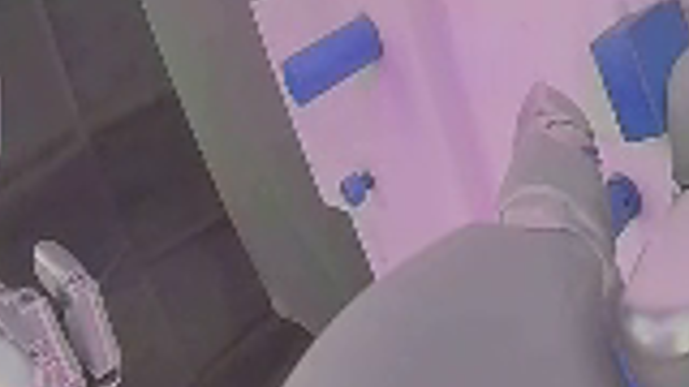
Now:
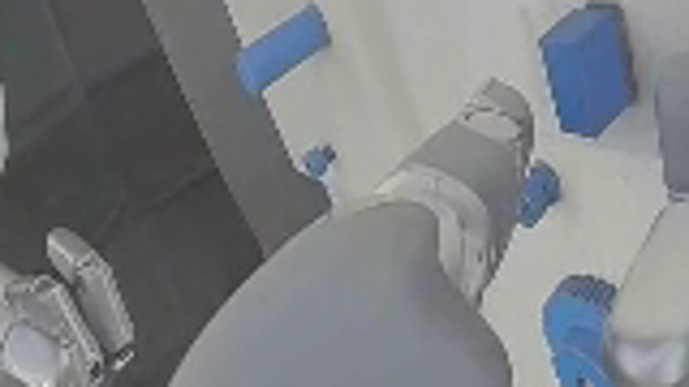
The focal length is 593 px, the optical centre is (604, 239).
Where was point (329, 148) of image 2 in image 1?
[368, 174]
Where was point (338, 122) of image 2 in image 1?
[383, 143]
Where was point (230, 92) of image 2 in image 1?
[252, 124]
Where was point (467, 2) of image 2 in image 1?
[551, 0]
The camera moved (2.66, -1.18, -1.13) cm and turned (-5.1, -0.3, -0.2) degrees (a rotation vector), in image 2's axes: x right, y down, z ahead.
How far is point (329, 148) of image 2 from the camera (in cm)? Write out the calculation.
In image 1: (368, 174)
Lens distortion: too large to triangulate
Estimated depth ≈ 26.9 cm
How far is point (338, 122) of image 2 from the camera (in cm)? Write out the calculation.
In image 1: (383, 143)
Lens distortion: too large to triangulate
Estimated depth ≈ 24.9 cm
